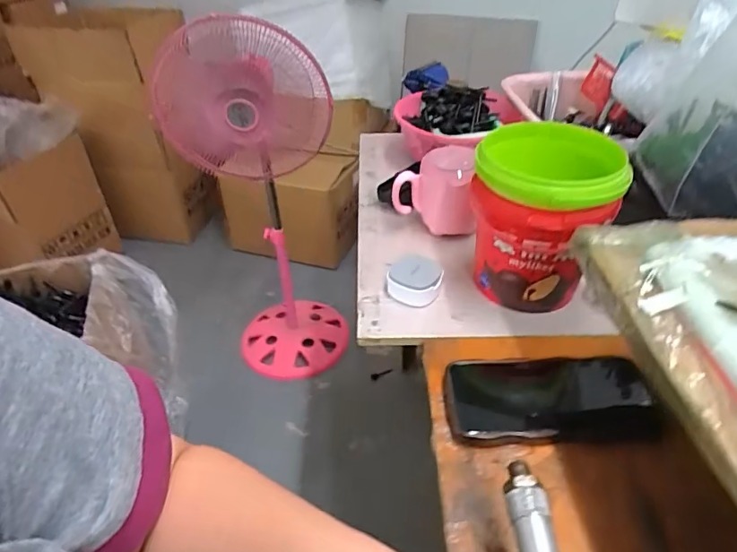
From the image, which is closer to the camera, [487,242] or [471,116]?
[487,242]

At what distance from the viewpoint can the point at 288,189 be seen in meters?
1.65

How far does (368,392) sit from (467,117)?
0.82 meters

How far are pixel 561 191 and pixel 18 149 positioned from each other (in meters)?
1.65

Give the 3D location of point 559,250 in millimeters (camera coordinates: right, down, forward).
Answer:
(174, -23, 466)

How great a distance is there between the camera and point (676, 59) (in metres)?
0.58

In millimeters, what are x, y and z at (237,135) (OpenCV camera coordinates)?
(-263, -281, 1027)

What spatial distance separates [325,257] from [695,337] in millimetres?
1477

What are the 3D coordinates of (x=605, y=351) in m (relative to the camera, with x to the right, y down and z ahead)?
(0.216, 0.069, 0.467)

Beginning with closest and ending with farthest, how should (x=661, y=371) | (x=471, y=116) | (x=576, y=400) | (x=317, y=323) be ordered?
1. (x=661, y=371)
2. (x=576, y=400)
3. (x=471, y=116)
4. (x=317, y=323)

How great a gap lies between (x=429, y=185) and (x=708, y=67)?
28.4cm

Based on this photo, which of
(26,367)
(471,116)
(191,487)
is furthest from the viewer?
(471,116)

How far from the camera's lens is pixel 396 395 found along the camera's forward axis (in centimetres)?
131.4

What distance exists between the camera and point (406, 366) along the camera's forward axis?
4.615 feet

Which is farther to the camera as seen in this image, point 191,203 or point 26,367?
point 191,203

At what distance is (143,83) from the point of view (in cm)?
157.2

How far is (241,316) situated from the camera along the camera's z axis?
72.80 inches

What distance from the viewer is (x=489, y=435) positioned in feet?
1.31

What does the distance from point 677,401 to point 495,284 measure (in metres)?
0.26

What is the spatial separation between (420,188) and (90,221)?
1590mm

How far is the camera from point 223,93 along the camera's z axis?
96.5cm

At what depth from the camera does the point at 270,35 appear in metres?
0.92

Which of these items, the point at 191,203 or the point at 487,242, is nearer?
the point at 487,242
